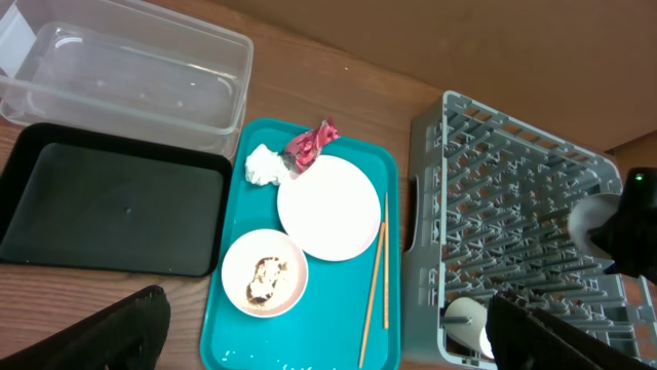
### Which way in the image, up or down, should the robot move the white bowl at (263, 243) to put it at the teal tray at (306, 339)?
down

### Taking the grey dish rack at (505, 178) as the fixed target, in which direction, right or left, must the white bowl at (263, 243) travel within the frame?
right

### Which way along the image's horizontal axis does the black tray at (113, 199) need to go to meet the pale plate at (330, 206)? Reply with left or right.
right

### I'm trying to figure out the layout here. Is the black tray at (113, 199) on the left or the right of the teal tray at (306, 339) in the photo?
left

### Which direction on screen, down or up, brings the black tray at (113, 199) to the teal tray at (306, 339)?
down

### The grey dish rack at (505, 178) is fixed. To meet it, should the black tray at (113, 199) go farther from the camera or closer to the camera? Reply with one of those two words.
farther

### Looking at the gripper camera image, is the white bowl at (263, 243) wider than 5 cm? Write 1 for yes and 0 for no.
1

